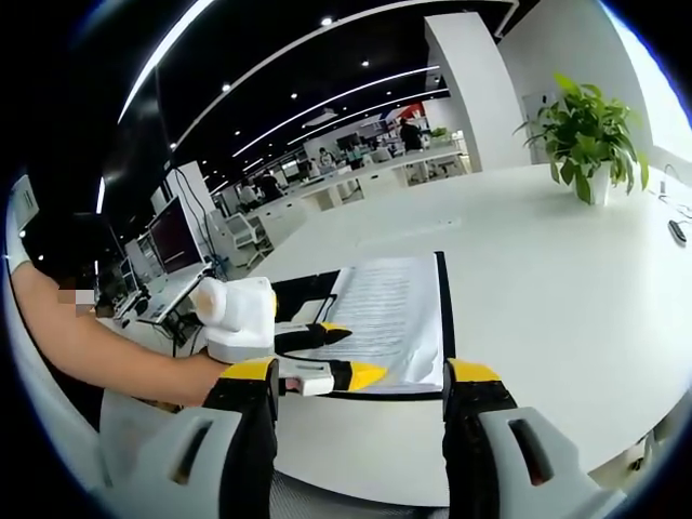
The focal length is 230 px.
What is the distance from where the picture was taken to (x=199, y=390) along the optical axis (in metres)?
0.16

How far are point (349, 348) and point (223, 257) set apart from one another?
12.846 feet

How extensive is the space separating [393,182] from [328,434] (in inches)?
97.09

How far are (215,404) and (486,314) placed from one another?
317mm

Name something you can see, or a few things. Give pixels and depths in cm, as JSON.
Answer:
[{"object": "pages", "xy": [395, 308], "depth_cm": 34.8}]

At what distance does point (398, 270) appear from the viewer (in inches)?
17.32

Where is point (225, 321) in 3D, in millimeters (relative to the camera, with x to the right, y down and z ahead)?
(-102, 45, 156)

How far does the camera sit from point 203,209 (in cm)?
377.5

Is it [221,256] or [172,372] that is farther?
[221,256]

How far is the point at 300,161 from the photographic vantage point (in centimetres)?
549.9

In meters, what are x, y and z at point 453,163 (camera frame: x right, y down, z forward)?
(1.791, -1.831, 3.596)

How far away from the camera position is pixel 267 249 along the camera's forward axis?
10.855ft

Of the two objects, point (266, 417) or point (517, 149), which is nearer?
point (266, 417)

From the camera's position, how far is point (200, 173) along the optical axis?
3.86 metres

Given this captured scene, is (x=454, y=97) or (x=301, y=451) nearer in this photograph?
(x=301, y=451)

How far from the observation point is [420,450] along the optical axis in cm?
15.8

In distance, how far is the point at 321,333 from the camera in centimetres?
27.6

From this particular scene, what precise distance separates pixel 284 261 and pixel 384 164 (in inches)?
95.43
